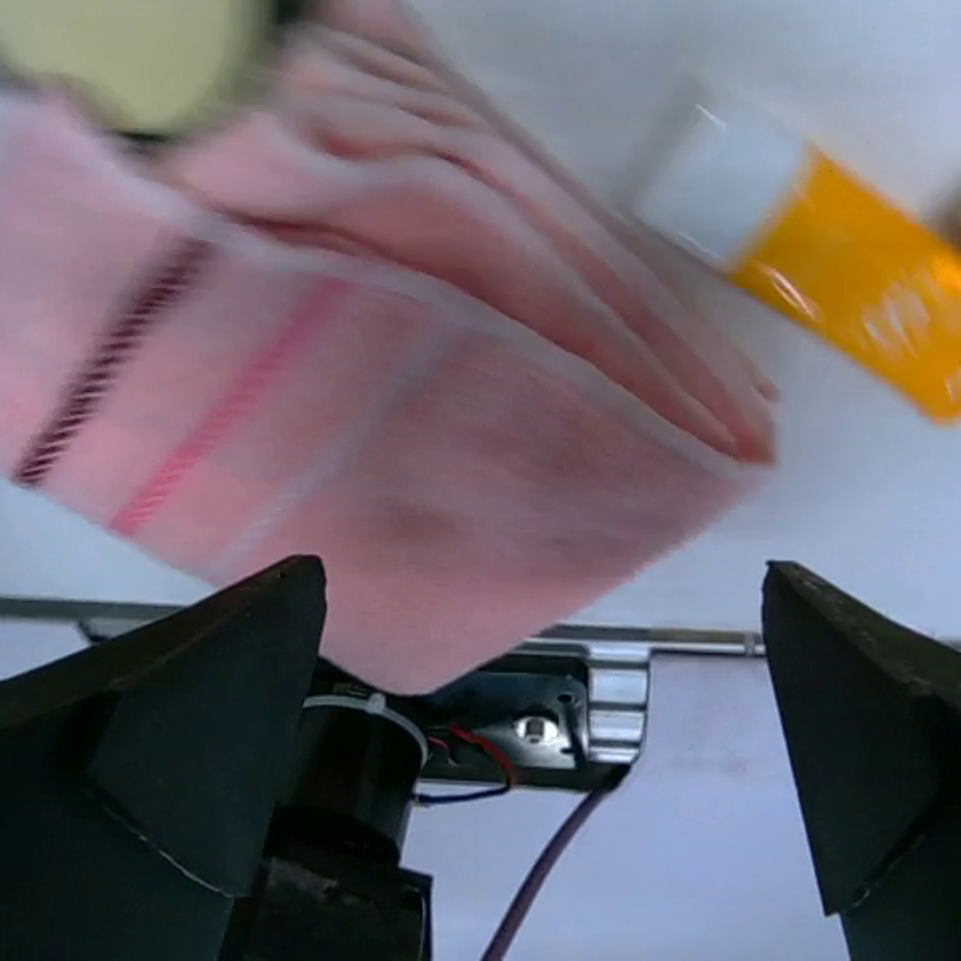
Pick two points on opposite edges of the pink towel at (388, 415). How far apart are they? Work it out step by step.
True size ≈ 17.9 cm
Opposite edges: (39, 96), (591, 601)
Apparent size = √((591 - 39)² + (601 - 96)²) = 748 px
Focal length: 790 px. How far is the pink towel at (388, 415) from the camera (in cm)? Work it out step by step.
Distance from the camera = focal length · true size / apparent size = 790 · 17.9 / 748 = 18.9 cm
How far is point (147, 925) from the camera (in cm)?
9.0
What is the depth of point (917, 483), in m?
0.247
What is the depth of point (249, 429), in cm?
20.5
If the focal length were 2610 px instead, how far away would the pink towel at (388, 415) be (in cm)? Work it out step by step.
Distance from the camera = focal length · true size / apparent size = 2610 · 17.9 / 748 = 62.5 cm
